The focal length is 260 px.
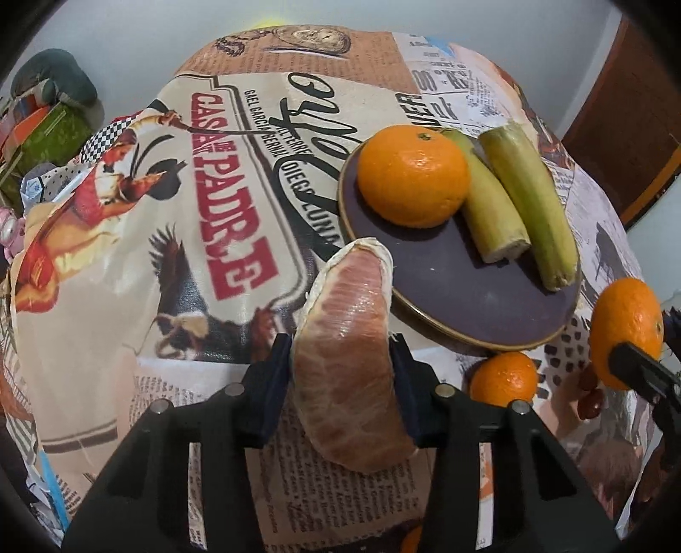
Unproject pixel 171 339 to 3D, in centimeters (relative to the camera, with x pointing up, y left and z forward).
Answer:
(-3.5, 9.0, 11.4)

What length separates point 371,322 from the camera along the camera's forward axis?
0.102 metres

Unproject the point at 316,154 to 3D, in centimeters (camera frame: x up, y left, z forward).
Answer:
(9.5, 2.0, 19.3)

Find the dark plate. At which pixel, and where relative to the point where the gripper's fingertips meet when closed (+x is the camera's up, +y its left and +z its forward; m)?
(447,294), offset (0.024, -0.059, 0.005)

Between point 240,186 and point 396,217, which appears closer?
point 396,217

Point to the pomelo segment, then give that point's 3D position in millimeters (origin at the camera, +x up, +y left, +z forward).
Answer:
(347, 362), at (-34, -2, 96)

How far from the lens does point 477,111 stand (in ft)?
0.940

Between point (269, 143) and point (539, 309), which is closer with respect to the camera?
point (539, 309)

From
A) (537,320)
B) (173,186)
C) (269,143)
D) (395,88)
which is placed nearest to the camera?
(537,320)

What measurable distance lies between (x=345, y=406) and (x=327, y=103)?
295 millimetres

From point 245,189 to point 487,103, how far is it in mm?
368

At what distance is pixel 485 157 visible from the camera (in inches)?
5.70

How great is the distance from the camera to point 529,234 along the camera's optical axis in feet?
0.441

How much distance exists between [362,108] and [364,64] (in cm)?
12.9

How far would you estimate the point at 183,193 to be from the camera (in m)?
0.148

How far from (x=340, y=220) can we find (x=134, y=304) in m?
0.136

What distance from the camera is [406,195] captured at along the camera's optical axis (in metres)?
0.127

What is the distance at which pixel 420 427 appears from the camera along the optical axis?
0.064 meters

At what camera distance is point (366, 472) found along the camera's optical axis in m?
0.090

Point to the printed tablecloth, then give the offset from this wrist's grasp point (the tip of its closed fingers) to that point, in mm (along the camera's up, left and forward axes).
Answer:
[128,255], offset (46, 133, -7)
